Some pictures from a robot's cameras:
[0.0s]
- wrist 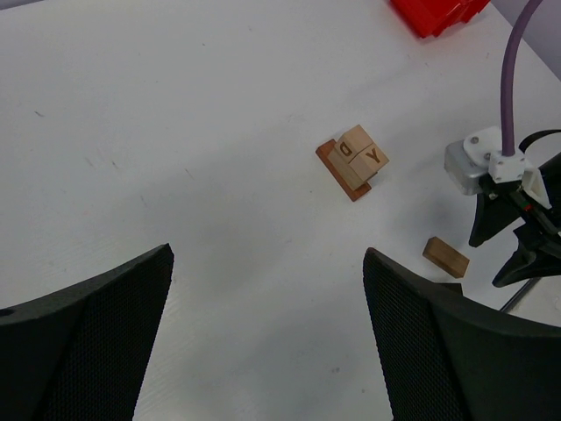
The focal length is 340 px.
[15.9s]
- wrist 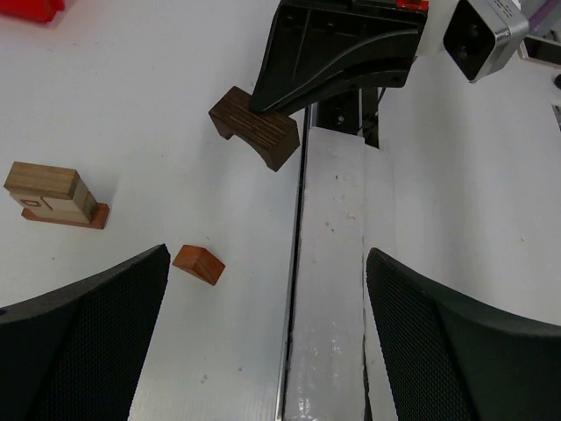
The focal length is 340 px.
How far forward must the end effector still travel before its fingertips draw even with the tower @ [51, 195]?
0.149 m
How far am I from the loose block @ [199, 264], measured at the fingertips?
0.269 m
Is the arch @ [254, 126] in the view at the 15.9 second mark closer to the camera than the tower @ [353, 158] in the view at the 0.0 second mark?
yes
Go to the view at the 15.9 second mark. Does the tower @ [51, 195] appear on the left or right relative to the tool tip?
left
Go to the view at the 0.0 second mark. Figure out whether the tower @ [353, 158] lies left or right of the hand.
right
